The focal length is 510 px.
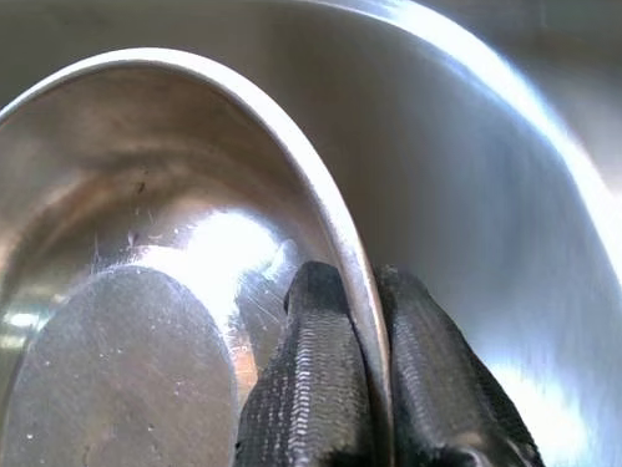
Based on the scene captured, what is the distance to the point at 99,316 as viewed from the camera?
0.159 metres

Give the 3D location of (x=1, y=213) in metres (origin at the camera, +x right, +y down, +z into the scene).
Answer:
(-0.108, -0.007, 0.175)

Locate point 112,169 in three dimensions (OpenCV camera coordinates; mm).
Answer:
(-65, -21, 164)

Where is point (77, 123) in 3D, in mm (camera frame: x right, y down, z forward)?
(-71, -34, 154)

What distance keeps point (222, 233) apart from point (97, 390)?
61mm

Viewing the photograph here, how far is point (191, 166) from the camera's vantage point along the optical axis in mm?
150

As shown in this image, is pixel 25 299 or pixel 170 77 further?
pixel 25 299

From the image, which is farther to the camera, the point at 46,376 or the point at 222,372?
the point at 46,376

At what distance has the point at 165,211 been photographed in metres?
0.156

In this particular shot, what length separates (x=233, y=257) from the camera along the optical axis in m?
0.138

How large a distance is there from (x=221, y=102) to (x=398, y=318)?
0.232 ft

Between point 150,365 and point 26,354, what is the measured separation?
64mm

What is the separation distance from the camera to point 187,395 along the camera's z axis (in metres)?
0.130

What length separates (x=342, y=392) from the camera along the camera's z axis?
2.47 inches

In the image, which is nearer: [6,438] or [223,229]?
[223,229]

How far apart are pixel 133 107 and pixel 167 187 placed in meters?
0.026

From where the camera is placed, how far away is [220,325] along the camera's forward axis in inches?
5.20

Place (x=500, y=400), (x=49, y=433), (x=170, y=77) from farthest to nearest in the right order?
(x=49, y=433) → (x=170, y=77) → (x=500, y=400)

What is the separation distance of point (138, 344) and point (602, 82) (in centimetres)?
18.6

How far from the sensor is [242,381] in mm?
123

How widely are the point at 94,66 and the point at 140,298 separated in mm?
66

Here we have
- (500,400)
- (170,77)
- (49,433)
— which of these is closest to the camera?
(500,400)

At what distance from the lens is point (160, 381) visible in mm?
136
